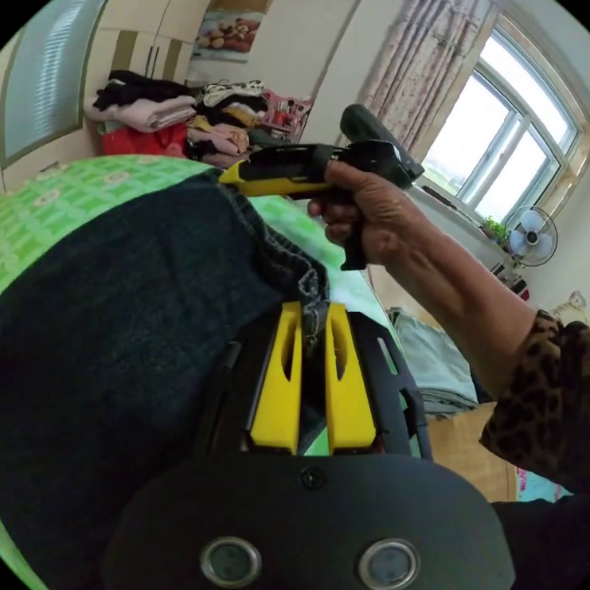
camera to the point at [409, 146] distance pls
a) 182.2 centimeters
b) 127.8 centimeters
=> b)
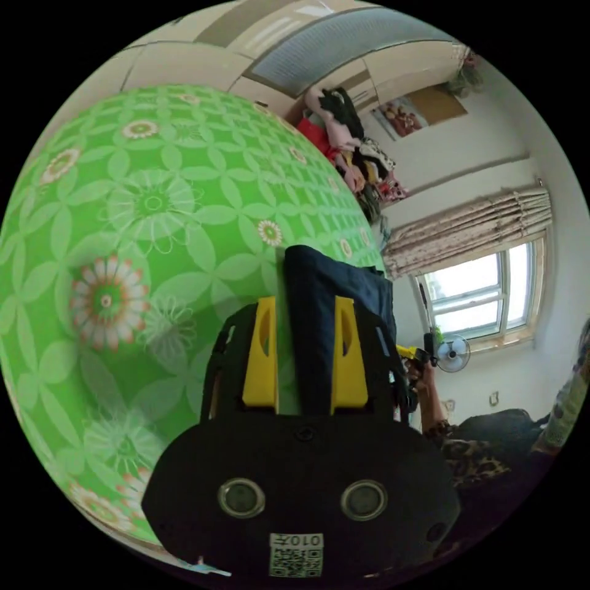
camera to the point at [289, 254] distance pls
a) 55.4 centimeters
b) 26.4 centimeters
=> b)
